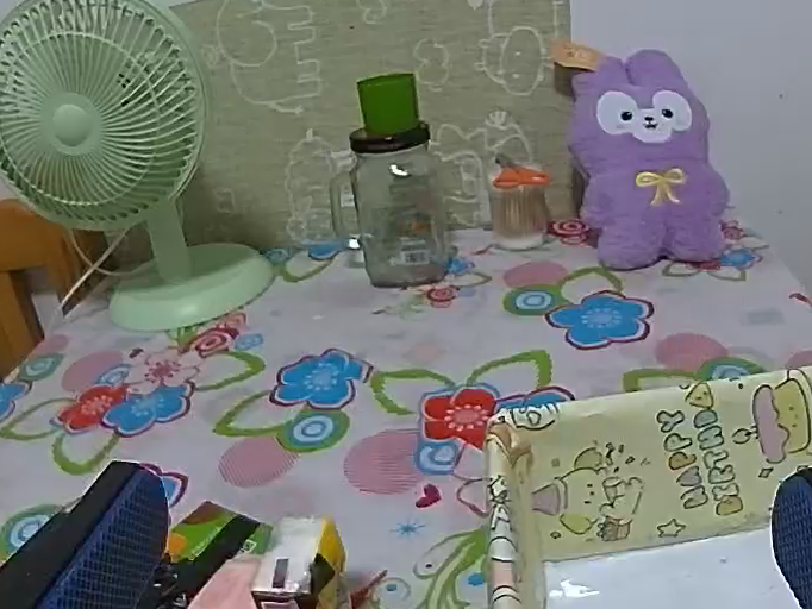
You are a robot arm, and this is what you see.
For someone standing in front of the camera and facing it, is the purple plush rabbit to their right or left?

left

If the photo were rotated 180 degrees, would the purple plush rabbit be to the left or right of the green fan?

left

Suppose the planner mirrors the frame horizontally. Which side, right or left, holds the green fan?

right

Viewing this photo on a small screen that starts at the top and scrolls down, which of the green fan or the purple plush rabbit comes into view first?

the green fan

